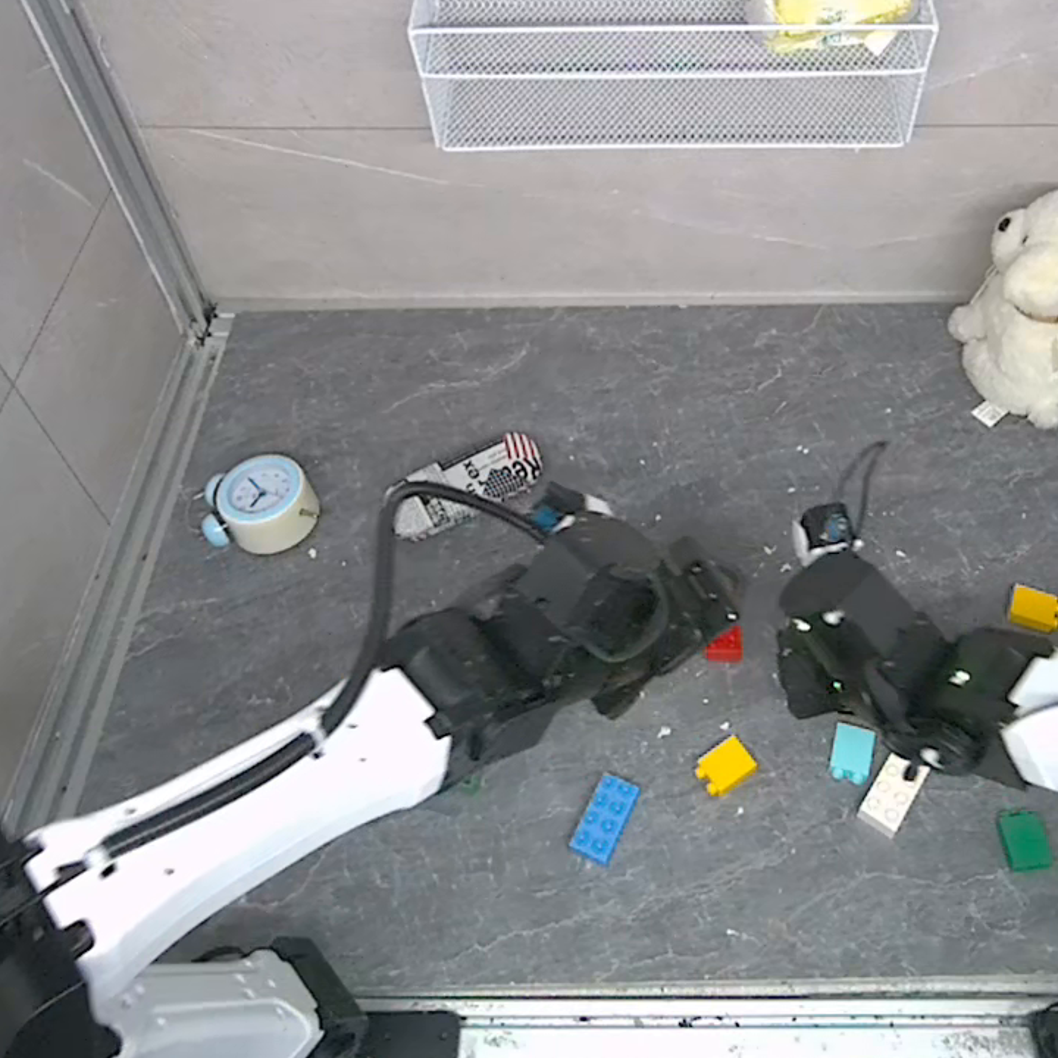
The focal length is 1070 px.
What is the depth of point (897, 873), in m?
0.84
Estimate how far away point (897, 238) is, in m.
1.20
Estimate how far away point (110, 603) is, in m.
1.04
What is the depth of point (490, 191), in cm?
114.9
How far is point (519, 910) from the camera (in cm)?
82.2
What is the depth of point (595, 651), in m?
0.62
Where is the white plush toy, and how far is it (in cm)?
(1023, 343), 107.3 cm
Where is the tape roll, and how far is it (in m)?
(265, 503), 1.012 m
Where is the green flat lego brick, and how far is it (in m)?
(1027, 844), 0.843 m
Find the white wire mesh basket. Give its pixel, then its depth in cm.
(766, 50), 91.4 cm
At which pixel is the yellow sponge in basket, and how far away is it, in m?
(794, 2), 0.870 m
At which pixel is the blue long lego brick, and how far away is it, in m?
(606, 816), 0.854 m
